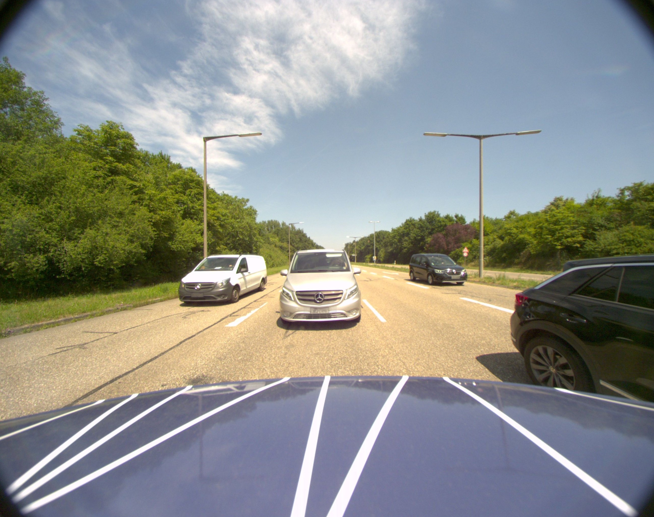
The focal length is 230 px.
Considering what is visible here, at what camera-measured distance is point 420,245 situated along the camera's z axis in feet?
207

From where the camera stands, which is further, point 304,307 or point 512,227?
point 512,227

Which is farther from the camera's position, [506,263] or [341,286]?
[506,263]

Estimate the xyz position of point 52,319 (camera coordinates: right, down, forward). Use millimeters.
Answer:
(-7298, 1627, 6133)

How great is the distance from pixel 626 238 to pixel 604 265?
2.66 metres

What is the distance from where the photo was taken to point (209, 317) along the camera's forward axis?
23.0 ft

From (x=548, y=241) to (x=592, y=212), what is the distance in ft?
17.4

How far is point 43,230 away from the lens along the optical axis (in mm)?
9266

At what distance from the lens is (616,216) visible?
22667 mm

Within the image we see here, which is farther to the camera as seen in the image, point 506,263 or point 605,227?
point 506,263

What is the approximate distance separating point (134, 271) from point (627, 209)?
42.1 metres

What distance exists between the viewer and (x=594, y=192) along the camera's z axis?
26.3m

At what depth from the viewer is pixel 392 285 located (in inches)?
543

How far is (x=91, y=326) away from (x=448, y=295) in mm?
12089

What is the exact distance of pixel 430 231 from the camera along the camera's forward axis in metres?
55.1

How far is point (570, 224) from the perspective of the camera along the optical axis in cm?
2357

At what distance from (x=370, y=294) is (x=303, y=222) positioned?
36157mm

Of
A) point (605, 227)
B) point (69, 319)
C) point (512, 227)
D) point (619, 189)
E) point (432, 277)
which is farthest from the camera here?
point (512, 227)

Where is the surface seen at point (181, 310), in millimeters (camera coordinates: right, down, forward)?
(-5024, 1810, 7952)

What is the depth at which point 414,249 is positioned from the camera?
206 ft

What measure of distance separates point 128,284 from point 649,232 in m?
39.3

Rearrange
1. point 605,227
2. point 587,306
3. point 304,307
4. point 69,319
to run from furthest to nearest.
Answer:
point 605,227, point 69,319, point 304,307, point 587,306

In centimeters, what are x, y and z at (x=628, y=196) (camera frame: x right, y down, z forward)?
(2875, -585, 2196)
